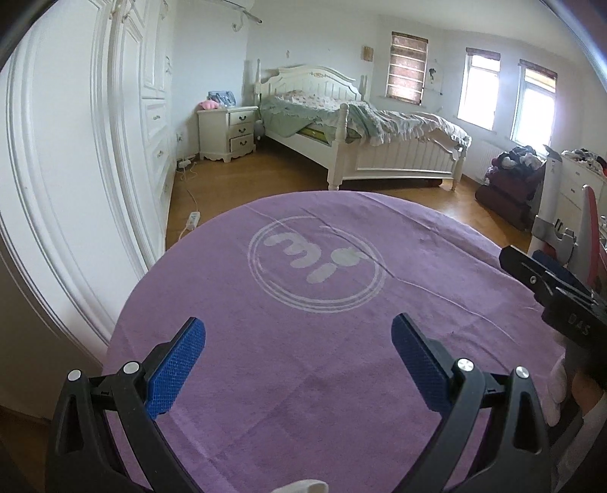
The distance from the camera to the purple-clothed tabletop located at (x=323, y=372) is 0.5 ft.
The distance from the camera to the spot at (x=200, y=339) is 0.3 ft.
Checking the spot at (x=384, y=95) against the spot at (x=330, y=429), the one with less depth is the spot at (x=330, y=429).
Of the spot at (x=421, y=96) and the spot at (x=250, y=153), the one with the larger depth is the spot at (x=421, y=96).
